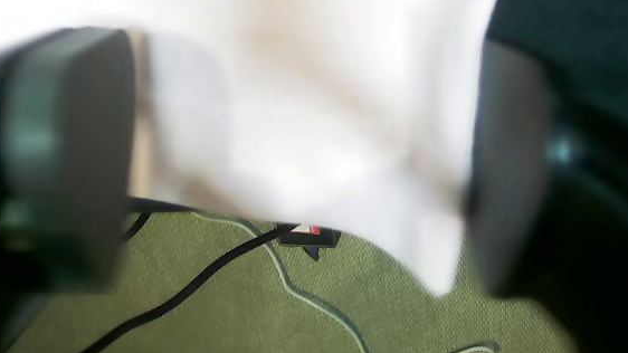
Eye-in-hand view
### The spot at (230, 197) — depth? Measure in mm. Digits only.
146

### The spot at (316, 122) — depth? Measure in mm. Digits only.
132

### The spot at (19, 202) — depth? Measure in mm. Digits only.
76

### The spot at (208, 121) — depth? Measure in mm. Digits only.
137

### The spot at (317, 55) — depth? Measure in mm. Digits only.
124

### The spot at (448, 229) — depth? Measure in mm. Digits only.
137

